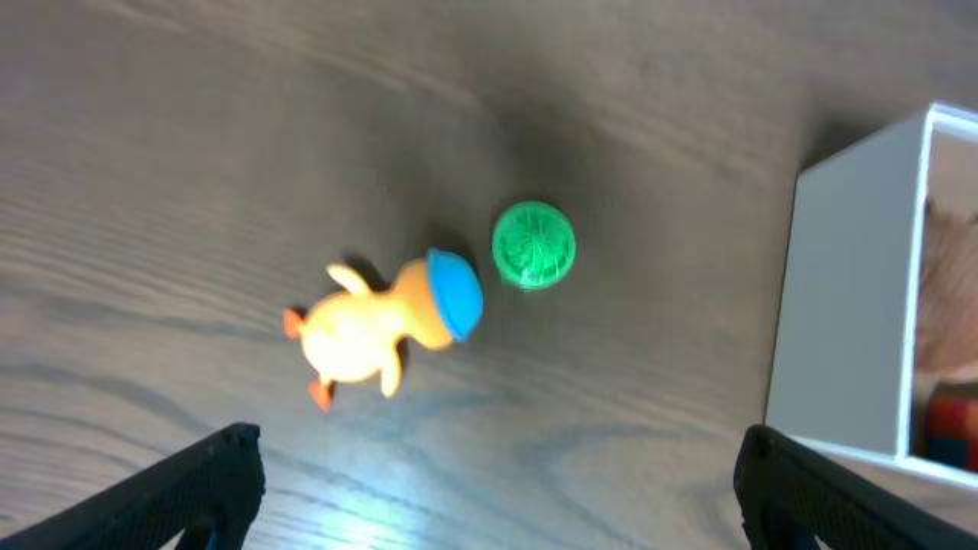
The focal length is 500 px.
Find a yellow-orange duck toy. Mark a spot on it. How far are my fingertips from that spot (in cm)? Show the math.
Where the fingertips would meet: at (486, 451), depth ≈ 9.5 cm
Yellow-orange duck toy: at (355, 326), depth ≈ 26.6 cm
Forward = object depth - fingertip depth = 26.6 - 9.5 = 17.1 cm
Right of the fingertips ≈ -7.2 cm
Down from the fingertips ≈ -0.7 cm
Total distance = √(forward² + right² + down²) = √(17.1² + (-7.2)² + (-0.7)²) = 18.6 cm
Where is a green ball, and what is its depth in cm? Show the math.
Location: (535, 246)
Edge pixels: (534, 202), (534, 289)
Span in the image = 289 - 202 = 87 px
Physical span ≈ 5.4 cm
Depth = focal length × physical span / span in the image = 500 × 5.4 / 87 = 31.0 cm
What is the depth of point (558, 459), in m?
0.31
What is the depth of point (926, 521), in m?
0.06
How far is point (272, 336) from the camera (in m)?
0.30
